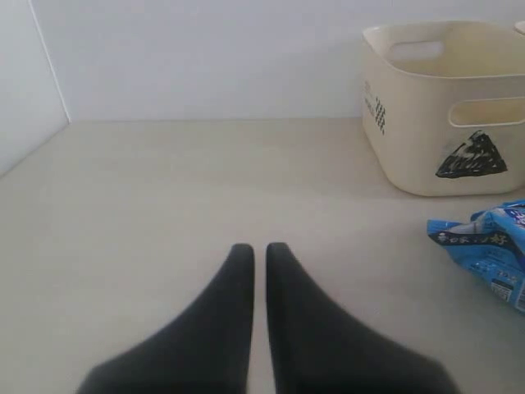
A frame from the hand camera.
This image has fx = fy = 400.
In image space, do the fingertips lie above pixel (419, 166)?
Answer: no
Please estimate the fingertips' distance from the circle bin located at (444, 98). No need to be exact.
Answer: about 13 inches
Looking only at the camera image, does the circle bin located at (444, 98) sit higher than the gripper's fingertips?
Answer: yes
